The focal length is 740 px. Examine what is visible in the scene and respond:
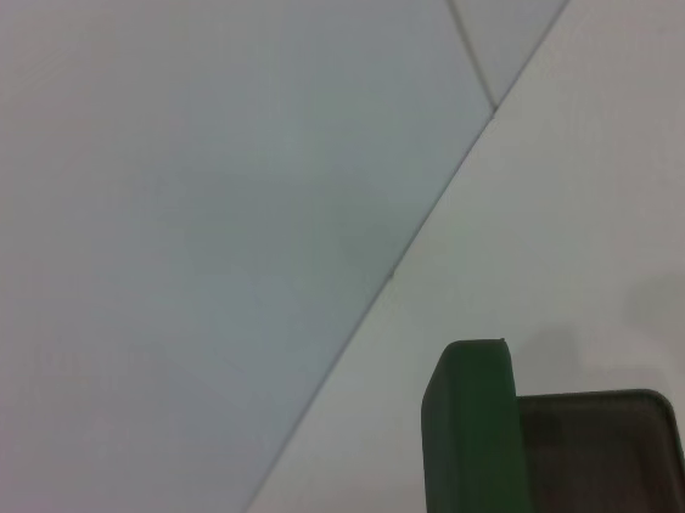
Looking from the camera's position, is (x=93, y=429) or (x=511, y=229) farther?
(x=511, y=229)

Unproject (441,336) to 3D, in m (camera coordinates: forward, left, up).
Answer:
(0.444, -0.059, -0.048)

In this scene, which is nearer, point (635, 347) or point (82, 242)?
point (82, 242)

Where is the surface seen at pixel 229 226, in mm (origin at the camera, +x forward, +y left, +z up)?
(367, 56, 15)

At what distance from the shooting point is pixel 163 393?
37.2 cm

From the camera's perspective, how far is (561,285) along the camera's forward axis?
428 mm

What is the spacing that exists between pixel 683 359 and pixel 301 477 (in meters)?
0.214

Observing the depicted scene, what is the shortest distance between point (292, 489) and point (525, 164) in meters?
0.253

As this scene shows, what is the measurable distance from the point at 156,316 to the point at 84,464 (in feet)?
0.252

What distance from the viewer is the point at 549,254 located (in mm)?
442

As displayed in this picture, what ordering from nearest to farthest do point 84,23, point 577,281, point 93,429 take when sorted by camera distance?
point 84,23, point 93,429, point 577,281

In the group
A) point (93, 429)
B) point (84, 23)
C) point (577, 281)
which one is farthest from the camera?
point (577, 281)

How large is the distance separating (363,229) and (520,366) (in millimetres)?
120

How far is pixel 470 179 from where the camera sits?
50.2cm

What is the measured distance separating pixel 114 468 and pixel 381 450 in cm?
14.4

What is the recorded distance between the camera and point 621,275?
415 mm

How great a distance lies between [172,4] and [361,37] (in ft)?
0.405

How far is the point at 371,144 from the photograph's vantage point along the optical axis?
16.97 inches

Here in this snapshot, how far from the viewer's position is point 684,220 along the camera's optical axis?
41.5 centimetres

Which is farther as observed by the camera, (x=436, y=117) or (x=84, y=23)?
(x=436, y=117)

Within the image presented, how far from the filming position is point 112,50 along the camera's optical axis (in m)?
0.295

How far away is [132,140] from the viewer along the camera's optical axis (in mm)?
313

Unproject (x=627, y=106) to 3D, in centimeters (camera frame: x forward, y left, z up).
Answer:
(48.1, -18.0, 9.5)
